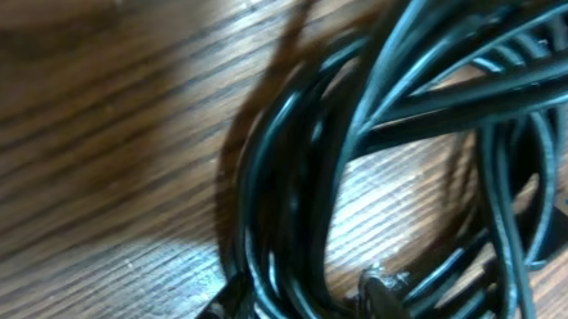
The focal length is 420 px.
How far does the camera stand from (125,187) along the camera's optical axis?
0.306ft

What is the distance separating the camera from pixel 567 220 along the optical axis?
0.143m

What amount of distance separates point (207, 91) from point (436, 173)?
0.074 m

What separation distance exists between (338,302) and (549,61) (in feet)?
0.278

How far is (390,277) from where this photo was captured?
0.137 m

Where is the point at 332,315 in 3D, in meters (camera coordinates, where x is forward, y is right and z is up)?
(0.121, 0.014, -0.045)

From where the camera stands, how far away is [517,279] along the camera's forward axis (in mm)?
132

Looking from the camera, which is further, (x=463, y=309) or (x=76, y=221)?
(x=463, y=309)

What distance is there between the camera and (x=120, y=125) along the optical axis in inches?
3.44

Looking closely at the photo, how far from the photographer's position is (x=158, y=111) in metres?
0.089

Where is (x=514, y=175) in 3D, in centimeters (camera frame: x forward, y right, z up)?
(12.7, 7.3, -0.5)

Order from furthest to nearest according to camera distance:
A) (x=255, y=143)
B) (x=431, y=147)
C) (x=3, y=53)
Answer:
1. (x=431, y=147)
2. (x=255, y=143)
3. (x=3, y=53)

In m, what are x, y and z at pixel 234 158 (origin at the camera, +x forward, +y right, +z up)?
(0.099, -0.011, 0.000)

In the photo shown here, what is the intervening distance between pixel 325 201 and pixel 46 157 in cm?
6.0

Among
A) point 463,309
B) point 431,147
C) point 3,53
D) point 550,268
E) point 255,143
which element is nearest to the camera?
point 3,53

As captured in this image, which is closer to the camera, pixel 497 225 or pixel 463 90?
pixel 463 90

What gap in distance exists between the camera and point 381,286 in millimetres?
85

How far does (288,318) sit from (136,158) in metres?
0.060

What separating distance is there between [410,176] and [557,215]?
6.7cm

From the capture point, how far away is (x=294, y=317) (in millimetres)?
118

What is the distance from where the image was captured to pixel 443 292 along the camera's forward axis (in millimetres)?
142

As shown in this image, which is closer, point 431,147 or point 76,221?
point 76,221

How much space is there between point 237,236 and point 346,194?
0.105ft
